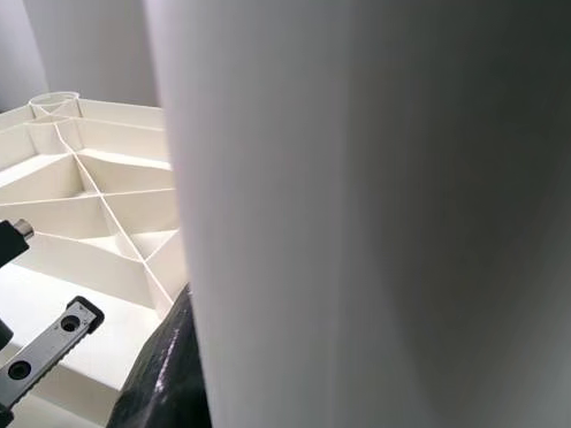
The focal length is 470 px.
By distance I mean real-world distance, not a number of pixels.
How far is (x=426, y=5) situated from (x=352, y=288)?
0.030 m

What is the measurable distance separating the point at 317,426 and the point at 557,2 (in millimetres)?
56

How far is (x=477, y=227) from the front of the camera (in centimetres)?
4.7

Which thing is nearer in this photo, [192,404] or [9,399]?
[192,404]

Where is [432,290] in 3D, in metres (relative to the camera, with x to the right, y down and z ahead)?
(0.016, 0.008, 0.050)

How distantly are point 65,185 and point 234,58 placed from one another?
0.428 meters

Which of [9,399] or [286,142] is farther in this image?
[9,399]

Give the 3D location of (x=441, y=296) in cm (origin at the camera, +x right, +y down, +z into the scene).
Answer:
(1.7, 0.9, 5.1)

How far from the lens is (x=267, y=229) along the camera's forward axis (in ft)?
0.172

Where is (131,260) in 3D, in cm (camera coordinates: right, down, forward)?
(-9.3, 2.8, 28.7)

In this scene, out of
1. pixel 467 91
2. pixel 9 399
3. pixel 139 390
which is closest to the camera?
pixel 467 91

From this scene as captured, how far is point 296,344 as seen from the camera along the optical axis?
5.8 centimetres

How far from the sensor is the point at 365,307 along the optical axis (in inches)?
2.09

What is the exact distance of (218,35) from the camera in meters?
0.045

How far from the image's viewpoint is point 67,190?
0.428m

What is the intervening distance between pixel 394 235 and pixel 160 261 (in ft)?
0.855

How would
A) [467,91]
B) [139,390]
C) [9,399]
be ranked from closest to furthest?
[467,91]
[139,390]
[9,399]

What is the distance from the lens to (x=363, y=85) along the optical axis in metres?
0.043

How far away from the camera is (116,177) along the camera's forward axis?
0.420 meters

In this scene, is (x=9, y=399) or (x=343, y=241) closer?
(x=343, y=241)

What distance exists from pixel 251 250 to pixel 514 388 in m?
0.036

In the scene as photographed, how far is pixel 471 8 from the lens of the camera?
39 millimetres
